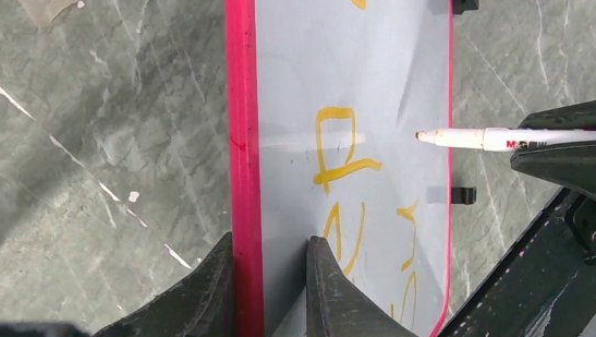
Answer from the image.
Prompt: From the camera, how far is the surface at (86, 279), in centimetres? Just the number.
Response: 29.4

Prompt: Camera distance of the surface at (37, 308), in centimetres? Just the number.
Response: 28.5

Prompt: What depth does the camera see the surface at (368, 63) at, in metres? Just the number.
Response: 0.193

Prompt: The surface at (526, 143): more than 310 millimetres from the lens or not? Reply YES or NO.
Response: NO

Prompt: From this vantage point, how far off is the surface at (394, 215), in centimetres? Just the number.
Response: 23.0

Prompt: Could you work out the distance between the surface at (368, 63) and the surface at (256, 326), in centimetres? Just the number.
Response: 11.8

